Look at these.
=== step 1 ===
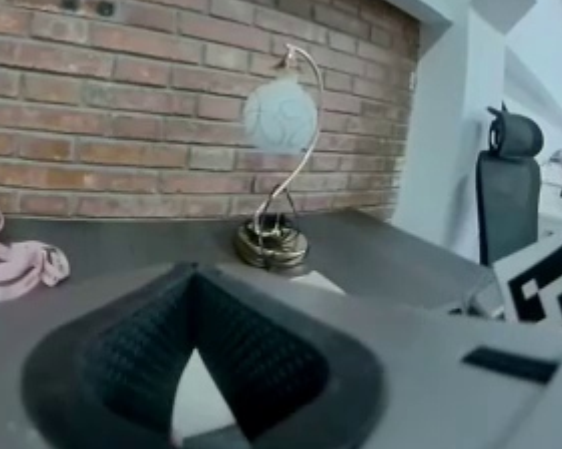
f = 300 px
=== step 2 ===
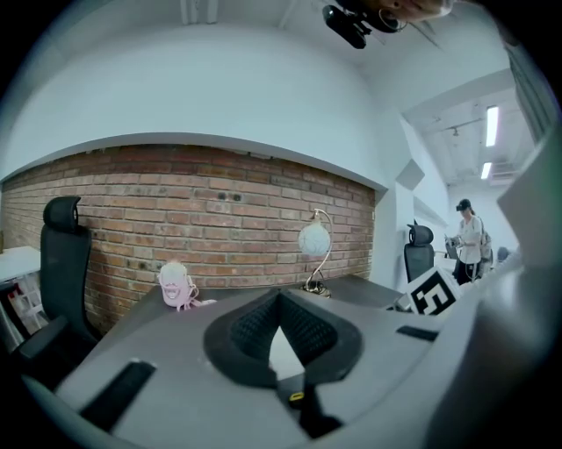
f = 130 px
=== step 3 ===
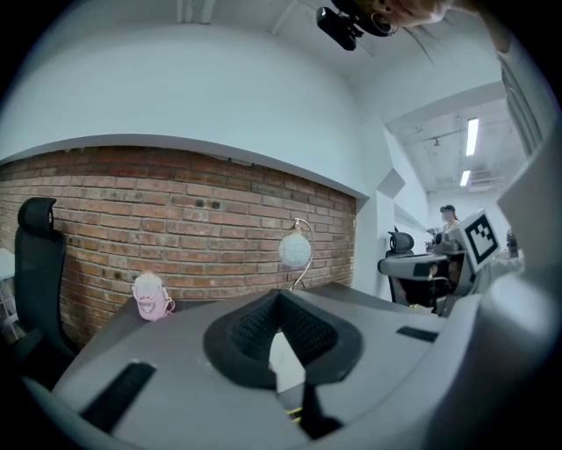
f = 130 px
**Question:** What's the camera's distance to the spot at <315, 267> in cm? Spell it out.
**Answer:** eighty-two centimetres

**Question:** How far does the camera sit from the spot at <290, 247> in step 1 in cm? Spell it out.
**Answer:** sixty-two centimetres

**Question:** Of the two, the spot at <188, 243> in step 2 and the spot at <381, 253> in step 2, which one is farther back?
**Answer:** the spot at <381, 253> in step 2

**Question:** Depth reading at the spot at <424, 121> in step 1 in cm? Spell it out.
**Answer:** one hundred five centimetres

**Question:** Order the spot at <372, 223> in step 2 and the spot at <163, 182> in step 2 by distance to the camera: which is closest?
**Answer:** the spot at <163, 182> in step 2

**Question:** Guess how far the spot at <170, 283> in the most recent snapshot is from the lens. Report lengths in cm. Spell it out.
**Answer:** forty-five centimetres

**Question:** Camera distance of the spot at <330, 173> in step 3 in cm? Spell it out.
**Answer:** seventy-two centimetres

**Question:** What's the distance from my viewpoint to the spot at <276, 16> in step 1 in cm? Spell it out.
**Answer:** sixty-two centimetres

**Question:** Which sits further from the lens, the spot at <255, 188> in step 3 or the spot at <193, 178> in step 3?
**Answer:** the spot at <255, 188> in step 3

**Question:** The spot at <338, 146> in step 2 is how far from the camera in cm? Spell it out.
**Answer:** sixty-six centimetres

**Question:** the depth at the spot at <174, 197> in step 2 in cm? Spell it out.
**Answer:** fifty centimetres

